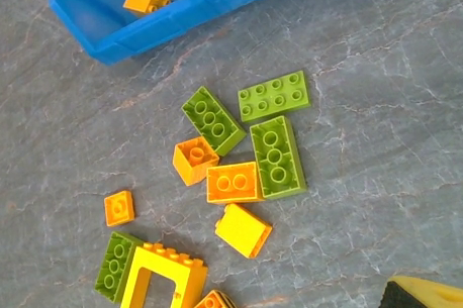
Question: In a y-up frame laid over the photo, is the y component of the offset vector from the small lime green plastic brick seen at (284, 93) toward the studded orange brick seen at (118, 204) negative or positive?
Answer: negative

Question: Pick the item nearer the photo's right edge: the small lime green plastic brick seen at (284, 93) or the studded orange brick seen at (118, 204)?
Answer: the small lime green plastic brick

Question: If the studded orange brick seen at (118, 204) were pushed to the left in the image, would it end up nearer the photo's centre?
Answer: no

